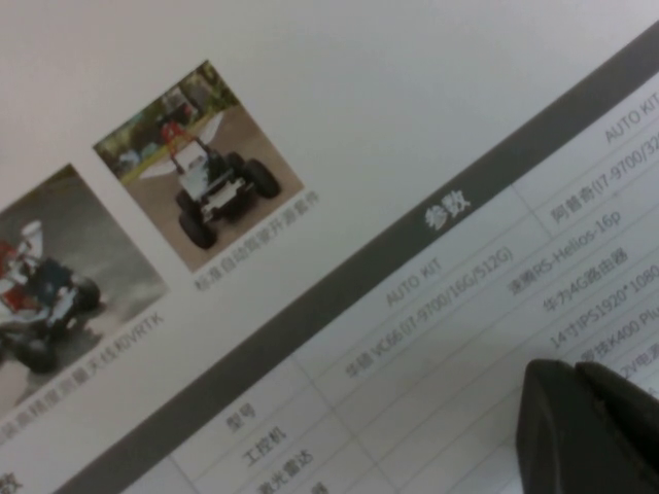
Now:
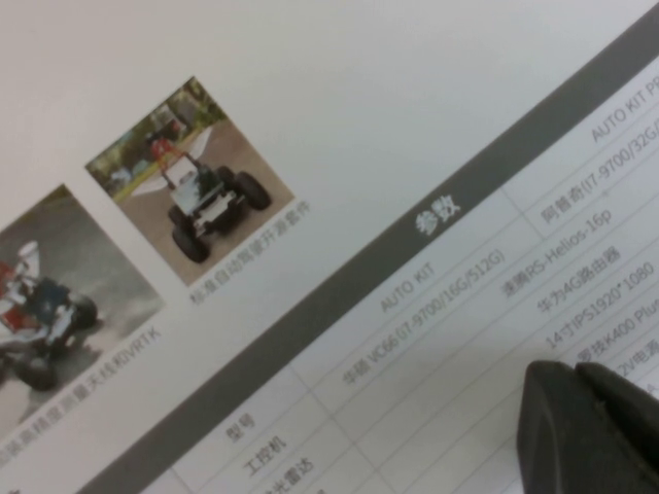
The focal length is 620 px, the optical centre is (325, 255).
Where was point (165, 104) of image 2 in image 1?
[177, 87]
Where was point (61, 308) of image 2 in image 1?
[63, 289]
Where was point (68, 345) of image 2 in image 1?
[69, 327]
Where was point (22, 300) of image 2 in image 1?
[23, 280]
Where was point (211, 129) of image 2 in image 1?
[223, 114]
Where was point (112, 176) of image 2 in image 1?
[120, 158]
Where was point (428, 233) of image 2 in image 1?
[437, 228]
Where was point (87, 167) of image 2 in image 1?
[95, 147]
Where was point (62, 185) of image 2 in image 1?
[69, 165]
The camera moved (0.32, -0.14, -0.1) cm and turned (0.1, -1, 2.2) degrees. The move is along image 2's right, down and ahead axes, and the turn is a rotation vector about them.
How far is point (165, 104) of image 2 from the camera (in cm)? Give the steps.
In image 1: (177, 87)
Lens distortion: small
Corrected for the turn = (177, 87) rotated by (-0.1, 1, -2.2) degrees = (182, 94)
Parallax in x = 182 - 165 = 17 px
Pixels from centre = 182 - 325 = -143 px
Depth = (focal length · move right - pixels from centre · move ahead) / parallax = (620 · 0.32 - (-143) · (-0.1)) / 17 = (198.4 - 14.3) / 17 = 184.1 / 17 = 10.8 cm
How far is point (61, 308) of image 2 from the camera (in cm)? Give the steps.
In image 1: (63, 289)
Lens distortion: small
Corrected for the turn = (63, 289) rotated by (-0.1, 1, -2.2) degrees = (77, 300)
Parallax in x = 77 - 61 = 16 px
Pixels from centre = 77 - 325 = -248 px
Depth = (focal length · move right - pixels from centre · move ahead) / parallax = (620 · 0.32 - (-248) · (-0.1)) / 16 = (198.4 - 24.8) / 16 = 173.6 / 16 = 10.8 cm
